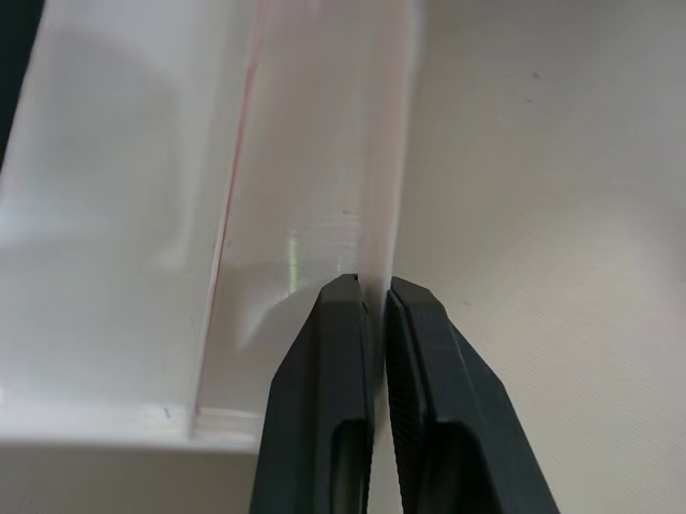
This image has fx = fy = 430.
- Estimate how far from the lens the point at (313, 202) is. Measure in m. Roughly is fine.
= 0.11
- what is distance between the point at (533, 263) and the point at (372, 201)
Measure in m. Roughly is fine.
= 0.05
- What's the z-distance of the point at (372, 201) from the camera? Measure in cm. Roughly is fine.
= 11
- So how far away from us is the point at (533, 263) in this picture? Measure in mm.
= 114
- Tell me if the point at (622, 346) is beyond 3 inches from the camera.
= yes
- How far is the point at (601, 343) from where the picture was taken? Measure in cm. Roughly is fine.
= 11
